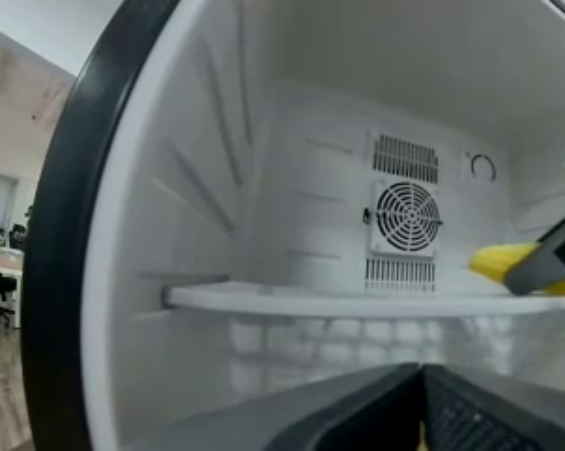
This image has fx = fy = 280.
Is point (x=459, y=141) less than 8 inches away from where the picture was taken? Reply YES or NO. NO.
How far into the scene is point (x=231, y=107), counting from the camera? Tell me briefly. Looks like 6.7 inches.
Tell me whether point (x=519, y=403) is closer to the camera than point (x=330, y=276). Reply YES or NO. YES.
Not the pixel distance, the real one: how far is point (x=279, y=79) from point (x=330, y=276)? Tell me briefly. approx 8.8 inches
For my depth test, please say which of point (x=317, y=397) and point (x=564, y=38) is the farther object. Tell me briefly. Point (x=564, y=38) is the more distant one.
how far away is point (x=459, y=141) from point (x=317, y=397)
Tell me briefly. About 15.0 inches, straight-line.
